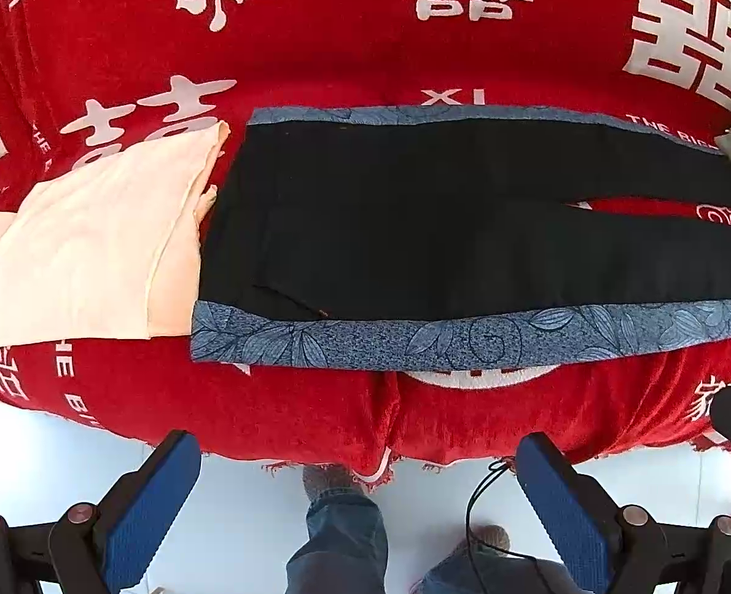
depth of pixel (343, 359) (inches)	13.5
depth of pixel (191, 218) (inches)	16.5
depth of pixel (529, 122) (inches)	17.8
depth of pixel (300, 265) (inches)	14.9
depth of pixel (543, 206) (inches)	14.6
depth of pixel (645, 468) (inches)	26.2
